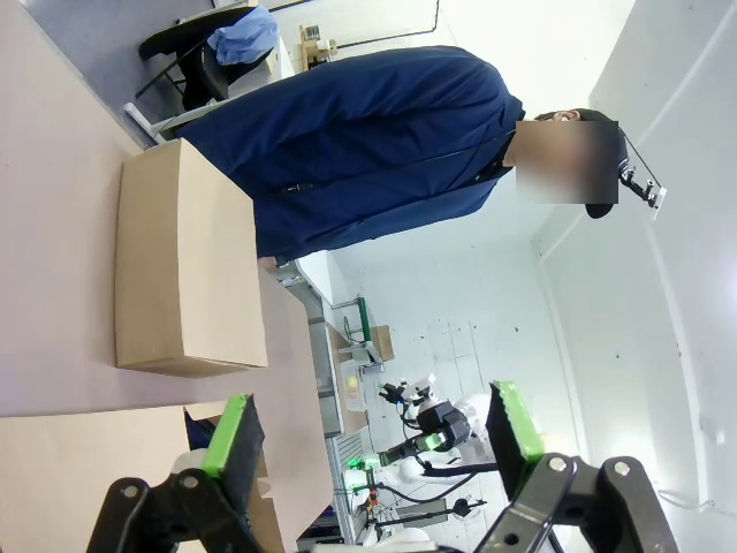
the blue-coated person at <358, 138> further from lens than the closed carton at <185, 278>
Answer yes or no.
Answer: yes
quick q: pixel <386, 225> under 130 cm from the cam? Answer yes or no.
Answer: yes
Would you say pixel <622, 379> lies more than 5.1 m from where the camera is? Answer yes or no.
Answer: no
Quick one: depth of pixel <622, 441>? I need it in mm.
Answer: 2446 mm
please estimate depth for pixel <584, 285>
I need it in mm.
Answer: 2943 mm
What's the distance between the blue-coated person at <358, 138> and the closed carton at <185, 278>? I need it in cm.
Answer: 42.0 cm
